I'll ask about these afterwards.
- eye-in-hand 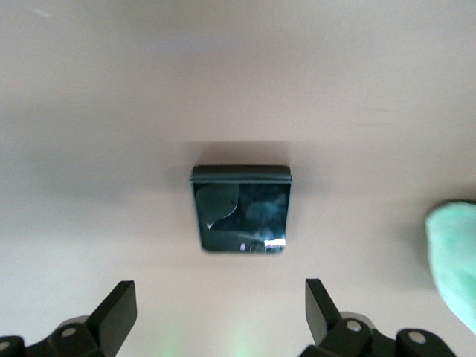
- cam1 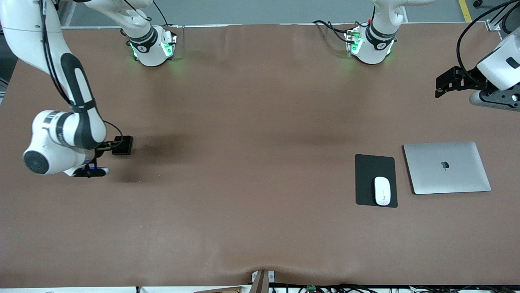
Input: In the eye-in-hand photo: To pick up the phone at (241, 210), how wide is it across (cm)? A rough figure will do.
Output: 7 cm or so.
